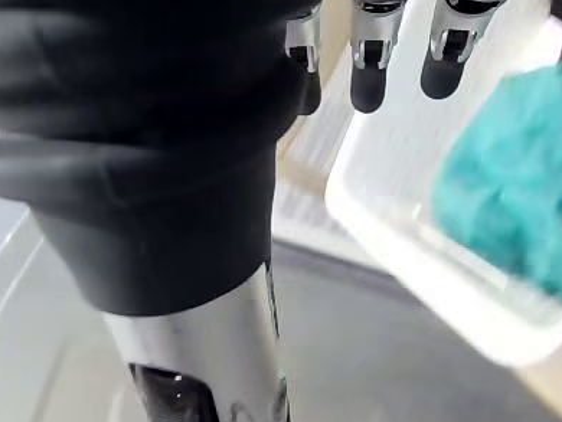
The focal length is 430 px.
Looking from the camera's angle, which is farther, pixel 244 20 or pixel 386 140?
pixel 386 140

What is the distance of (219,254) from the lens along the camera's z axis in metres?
0.063

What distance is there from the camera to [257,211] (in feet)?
0.212

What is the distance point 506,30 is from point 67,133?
41.3 centimetres

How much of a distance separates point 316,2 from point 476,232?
28.3 centimetres

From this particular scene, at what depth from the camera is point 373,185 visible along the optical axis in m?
0.385

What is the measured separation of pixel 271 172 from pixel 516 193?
274 mm

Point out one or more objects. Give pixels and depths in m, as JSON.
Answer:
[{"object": "teal garment", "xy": [549, 173], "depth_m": 0.268}]

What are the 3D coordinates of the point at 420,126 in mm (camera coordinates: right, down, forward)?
(124, -76, 379)

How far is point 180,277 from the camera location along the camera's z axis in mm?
62

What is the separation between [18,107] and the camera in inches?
2.01

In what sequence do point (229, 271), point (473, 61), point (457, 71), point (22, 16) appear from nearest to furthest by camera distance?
point (22, 16) → point (229, 271) → point (457, 71) → point (473, 61)

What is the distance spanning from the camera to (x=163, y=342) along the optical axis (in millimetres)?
67

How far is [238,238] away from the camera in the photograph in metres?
0.063

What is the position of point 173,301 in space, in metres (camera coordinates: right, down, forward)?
(-0.015, 0.013, 0.063)

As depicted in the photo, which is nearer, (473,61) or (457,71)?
(457,71)

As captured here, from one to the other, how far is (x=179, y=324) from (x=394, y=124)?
34.3 cm

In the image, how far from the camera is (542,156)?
27.5 centimetres
